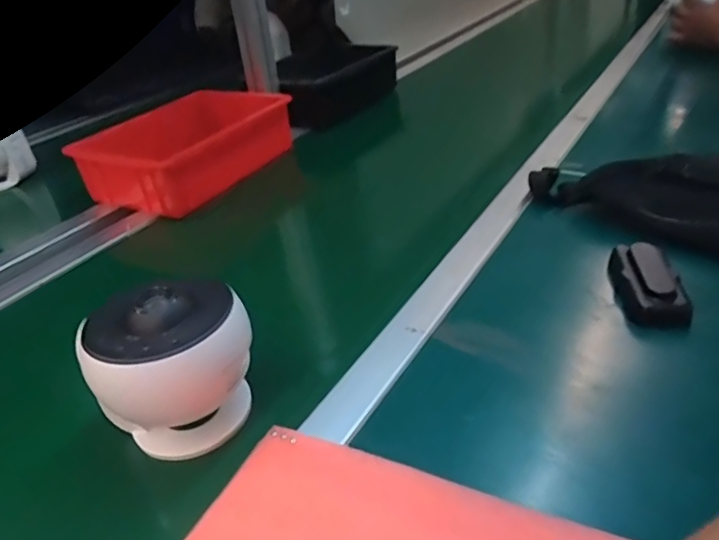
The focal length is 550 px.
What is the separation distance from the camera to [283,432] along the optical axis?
40.4 centimetres

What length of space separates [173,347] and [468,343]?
25.1 cm

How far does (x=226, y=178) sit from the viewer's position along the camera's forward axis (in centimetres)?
82.1

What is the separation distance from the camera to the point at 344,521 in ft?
1.103

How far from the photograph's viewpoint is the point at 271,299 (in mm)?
1113

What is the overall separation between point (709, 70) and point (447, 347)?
1.020m

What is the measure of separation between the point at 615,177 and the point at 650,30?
1299 mm

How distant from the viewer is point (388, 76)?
1.199 m

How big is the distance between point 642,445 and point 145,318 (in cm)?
35.0

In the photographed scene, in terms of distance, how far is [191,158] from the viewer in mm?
751

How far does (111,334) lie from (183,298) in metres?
0.053

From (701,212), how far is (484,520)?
40.3cm

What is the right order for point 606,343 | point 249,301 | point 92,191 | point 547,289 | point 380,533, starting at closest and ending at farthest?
point 380,533 → point 606,343 → point 547,289 → point 92,191 → point 249,301

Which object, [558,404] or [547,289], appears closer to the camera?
[558,404]

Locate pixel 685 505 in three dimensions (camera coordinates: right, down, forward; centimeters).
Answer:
(19.2, 13.8, 32.3)

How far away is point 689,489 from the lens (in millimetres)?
332

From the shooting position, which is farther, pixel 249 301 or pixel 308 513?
pixel 249 301

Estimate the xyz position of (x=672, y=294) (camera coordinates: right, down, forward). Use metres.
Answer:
(0.269, 0.021, 0.473)

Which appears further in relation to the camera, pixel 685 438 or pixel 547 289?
pixel 547 289

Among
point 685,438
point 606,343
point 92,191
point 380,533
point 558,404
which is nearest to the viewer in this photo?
point 380,533

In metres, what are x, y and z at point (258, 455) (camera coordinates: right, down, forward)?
(-0.072, 0.132, 0.391)

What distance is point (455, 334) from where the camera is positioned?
1.621 feet

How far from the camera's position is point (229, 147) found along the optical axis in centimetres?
81.6
